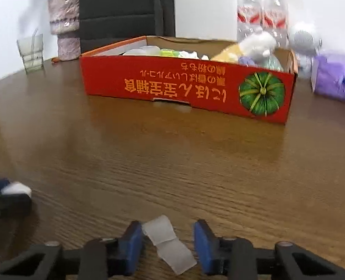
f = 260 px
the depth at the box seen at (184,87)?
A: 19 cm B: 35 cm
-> B
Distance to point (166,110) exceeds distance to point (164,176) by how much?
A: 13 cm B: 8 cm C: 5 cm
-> A
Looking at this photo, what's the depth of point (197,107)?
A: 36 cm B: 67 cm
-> A
